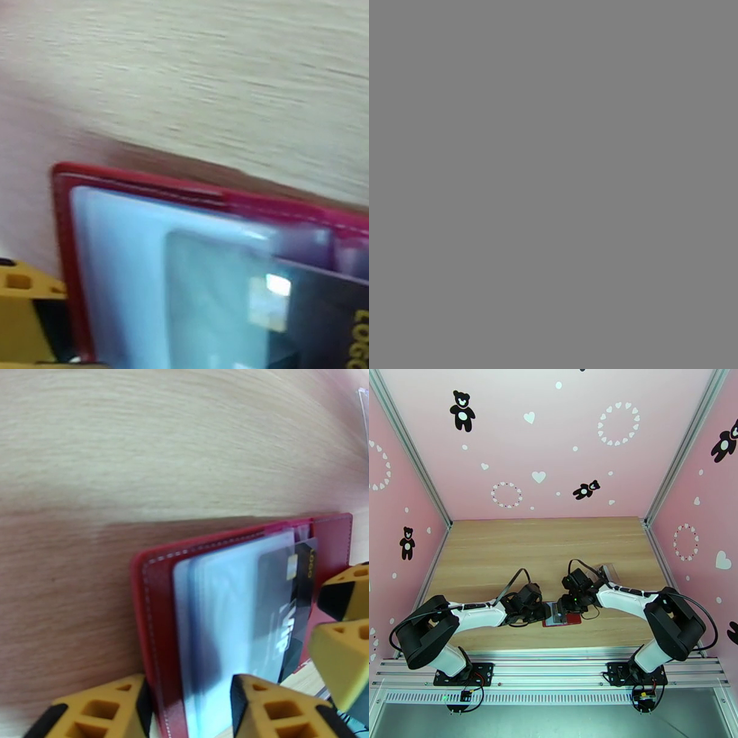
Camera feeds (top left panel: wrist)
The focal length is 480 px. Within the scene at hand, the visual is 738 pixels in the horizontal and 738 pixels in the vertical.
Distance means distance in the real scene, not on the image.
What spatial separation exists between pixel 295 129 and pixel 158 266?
0.149 ft

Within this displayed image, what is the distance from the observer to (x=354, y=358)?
83mm

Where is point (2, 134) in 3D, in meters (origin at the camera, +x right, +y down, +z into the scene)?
(-0.073, -0.020, 0.175)

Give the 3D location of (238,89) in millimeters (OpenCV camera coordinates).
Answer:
(11, -20, 100)

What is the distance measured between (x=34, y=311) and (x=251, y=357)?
81mm

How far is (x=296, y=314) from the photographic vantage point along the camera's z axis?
0.089 meters

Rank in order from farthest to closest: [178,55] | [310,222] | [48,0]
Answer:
1. [48,0]
2. [178,55]
3. [310,222]

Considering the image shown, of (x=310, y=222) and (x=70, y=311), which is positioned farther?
(x=70, y=311)

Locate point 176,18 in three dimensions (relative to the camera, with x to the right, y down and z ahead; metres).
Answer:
(-0.004, -0.039, 0.107)

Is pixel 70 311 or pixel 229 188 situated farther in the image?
pixel 70 311

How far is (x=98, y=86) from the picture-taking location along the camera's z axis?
130 millimetres

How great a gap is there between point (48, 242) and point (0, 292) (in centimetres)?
3.0

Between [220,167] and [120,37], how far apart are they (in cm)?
4.6

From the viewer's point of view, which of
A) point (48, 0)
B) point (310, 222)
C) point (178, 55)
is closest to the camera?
point (310, 222)

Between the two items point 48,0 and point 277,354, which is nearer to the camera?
point 277,354

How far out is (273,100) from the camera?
0.094 metres

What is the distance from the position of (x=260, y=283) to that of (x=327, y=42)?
49 millimetres

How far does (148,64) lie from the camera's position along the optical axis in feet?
0.379

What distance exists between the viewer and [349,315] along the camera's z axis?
82 mm

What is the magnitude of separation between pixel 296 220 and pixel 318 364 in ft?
0.098

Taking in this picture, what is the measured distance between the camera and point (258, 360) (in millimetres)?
98

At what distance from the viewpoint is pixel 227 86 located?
0.101 m

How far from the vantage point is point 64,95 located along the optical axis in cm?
14.2
